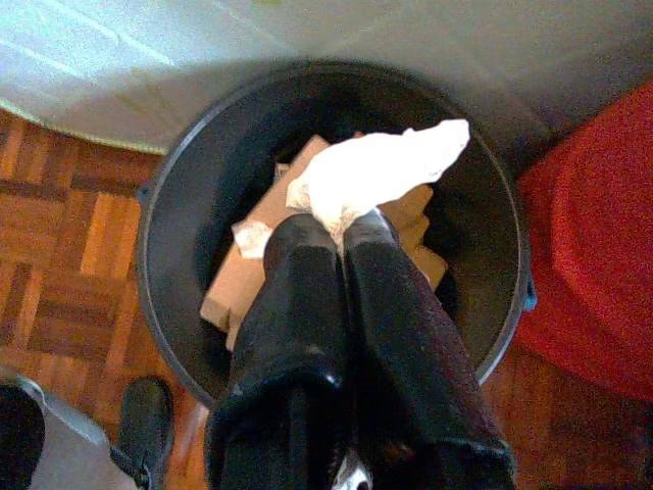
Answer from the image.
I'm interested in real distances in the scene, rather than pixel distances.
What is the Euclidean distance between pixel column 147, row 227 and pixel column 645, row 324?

34.6 cm

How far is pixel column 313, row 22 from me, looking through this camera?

27.5 cm

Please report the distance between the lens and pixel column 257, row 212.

41.6 cm

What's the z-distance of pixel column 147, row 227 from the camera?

30.6 cm

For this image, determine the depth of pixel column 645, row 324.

26.2 cm

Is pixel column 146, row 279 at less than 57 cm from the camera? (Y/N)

Y

